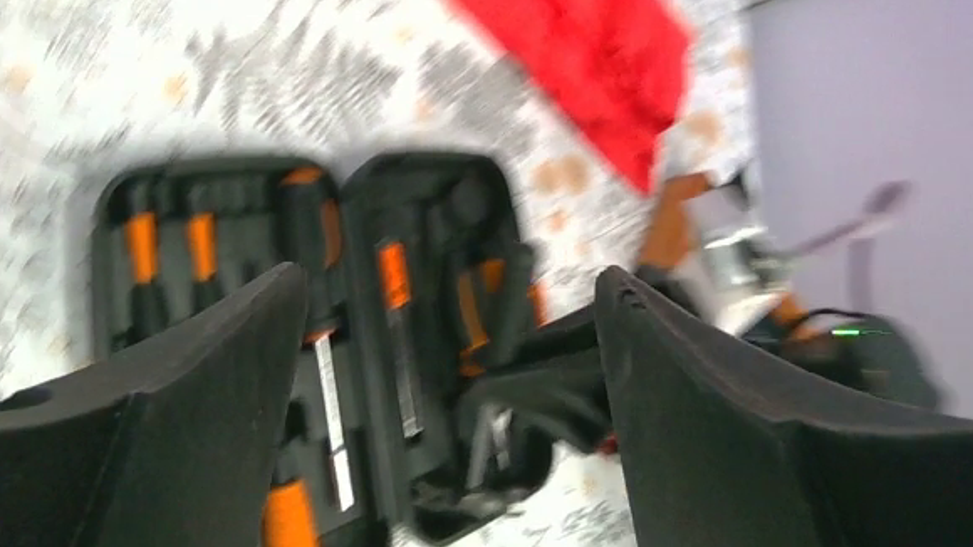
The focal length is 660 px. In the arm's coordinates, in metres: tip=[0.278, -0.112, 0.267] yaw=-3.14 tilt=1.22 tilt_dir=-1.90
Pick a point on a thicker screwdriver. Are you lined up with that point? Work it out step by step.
Thicker screwdriver: at (312, 210)
Going straight down, the gripper lands at: (142, 306)
Gap right in the picture ≈ 0.087 m
Gap up in the picture ≈ 0.057 m
Picture right, in the arm's axes = (cos(yaw), sin(yaw)) = (cos(-3.14), sin(-3.14)) = (-1.000, -0.002)
Picture up, in the arm's axes = (-sin(yaw), cos(yaw)) = (0.002, -1.000)
Move = gap right × picture right + gap up × picture up = 0.087 × (-1.000, -0.002) + 0.057 × (0.002, -1.000) = (-0.087, -0.057) m
New position = tip + move = (0.278, -0.112) + (-0.087, -0.057) = (0.191, -0.169) m
Distance to move = √((-0.087)² + (-0.057)²) = 0.104 m
Lined up (within 0.02 m)? 0.104 ≥ 0.02, so no
